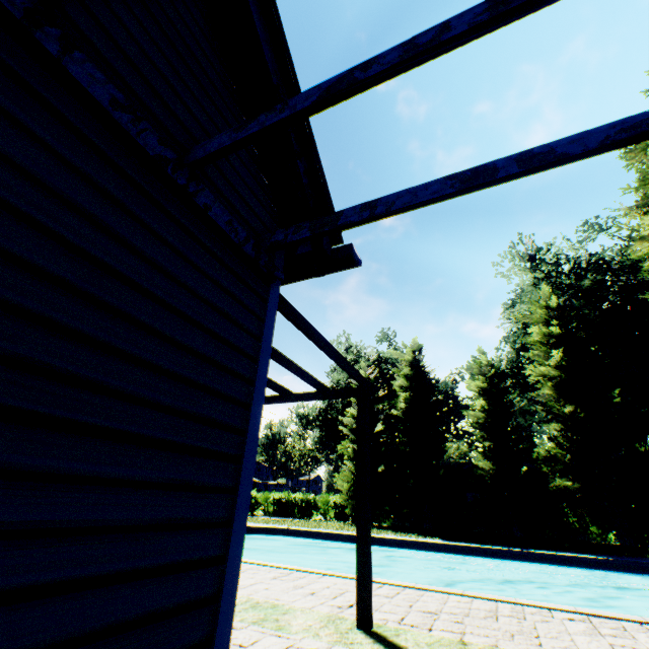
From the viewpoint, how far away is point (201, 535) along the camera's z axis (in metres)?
1.67

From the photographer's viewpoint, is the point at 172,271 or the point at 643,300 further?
the point at 643,300

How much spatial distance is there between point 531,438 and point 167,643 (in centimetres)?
7588

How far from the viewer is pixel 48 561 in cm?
110

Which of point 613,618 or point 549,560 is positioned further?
point 549,560

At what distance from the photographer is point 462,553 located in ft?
45.2

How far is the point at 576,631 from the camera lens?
4.25 m

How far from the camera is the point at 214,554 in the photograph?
5.65 feet

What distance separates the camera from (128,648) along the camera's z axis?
50.1 inches

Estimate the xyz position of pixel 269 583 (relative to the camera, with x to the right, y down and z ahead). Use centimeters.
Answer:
(-98, 461, 577)

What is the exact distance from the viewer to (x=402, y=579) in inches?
560

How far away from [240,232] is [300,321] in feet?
5.03

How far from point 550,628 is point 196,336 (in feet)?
19.6

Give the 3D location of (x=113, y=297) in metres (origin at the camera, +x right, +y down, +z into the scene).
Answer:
(-0.94, -0.12, 1.45)

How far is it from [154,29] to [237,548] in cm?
310

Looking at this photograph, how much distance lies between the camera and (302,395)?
228 inches

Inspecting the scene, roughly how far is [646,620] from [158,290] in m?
7.78

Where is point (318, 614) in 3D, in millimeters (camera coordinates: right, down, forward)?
(-75, 3900, 4371)

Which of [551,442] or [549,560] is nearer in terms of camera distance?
[549,560]

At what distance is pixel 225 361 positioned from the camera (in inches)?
80.4

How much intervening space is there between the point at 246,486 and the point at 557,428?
25593 mm

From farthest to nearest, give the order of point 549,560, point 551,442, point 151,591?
point 551,442, point 549,560, point 151,591

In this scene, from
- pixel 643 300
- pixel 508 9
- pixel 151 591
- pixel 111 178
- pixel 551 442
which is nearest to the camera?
pixel 508 9
